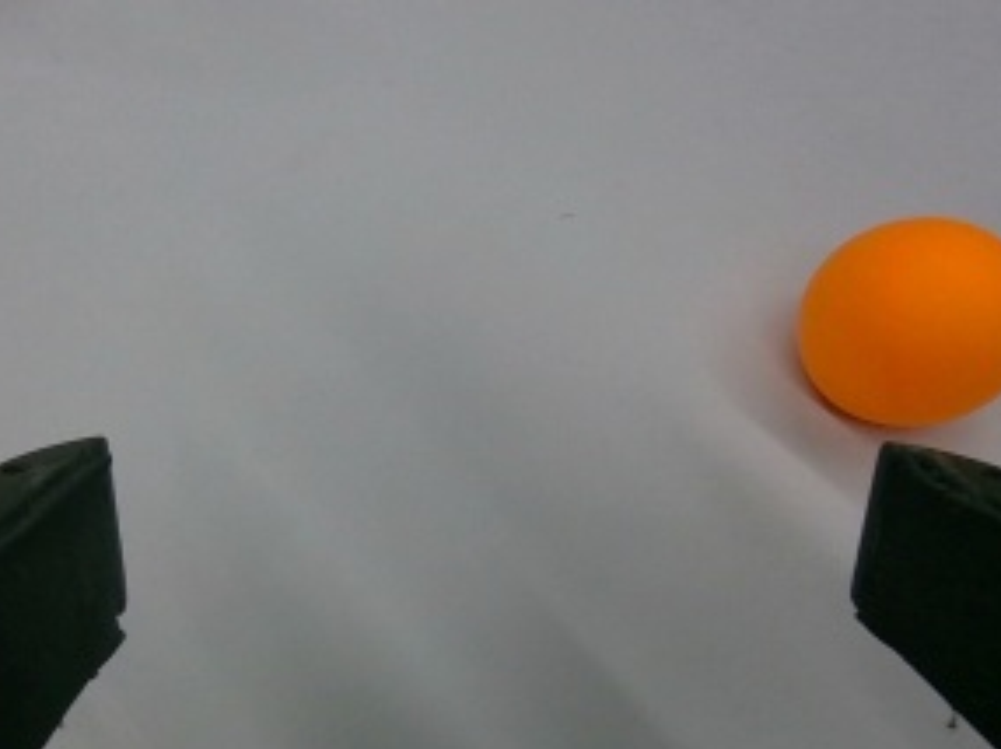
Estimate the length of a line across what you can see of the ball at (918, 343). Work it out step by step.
True size ≈ 3.9 cm
Edges: (918, 218), (918, 428)
Apparent size = 428 - 218 = 210 px
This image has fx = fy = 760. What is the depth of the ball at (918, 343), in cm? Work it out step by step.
Distance from the camera = focal length * true size / apparent size = 760 * 3.9 / 210 = 14.1 cm
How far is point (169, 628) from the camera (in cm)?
13.6
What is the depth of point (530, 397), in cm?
16.1
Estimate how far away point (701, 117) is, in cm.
20.5
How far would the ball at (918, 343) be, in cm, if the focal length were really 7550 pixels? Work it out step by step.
Distance from the camera = focal length * true size / apparent size = 7550 * 3.9 / 210 = 140.2 cm
